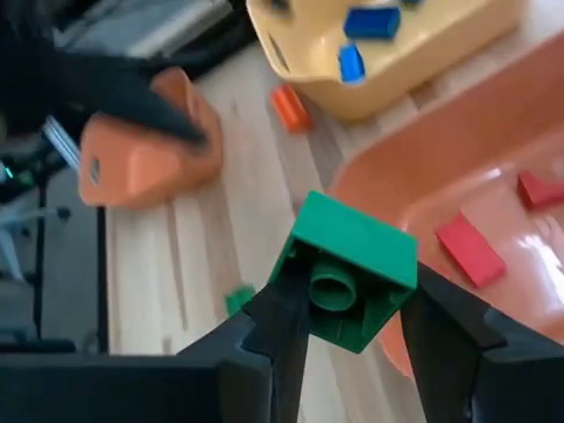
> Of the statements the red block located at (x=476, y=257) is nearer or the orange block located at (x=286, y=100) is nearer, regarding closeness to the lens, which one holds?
the red block is nearer
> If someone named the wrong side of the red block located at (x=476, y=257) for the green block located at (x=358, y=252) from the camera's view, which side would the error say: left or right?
right
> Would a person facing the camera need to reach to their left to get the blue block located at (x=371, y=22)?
yes
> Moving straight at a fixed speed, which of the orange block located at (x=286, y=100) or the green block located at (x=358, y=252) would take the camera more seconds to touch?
the orange block
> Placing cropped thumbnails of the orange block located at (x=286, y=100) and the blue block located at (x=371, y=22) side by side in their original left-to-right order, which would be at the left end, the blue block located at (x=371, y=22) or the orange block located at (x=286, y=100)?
the orange block
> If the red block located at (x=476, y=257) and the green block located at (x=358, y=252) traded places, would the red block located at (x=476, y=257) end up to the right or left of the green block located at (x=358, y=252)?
left
